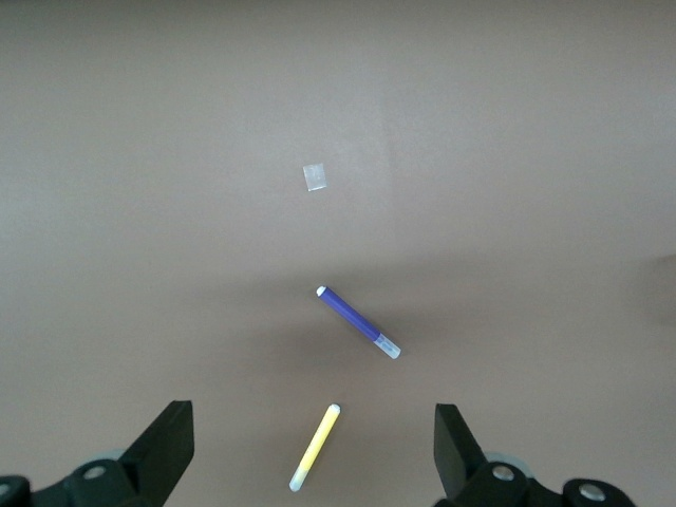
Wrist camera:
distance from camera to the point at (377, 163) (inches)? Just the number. 19.6
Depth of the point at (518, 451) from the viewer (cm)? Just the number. 54.9
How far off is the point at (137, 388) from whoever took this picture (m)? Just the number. 0.542
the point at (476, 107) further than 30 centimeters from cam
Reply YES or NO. YES.
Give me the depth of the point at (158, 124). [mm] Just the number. 492
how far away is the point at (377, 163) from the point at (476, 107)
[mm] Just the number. 135
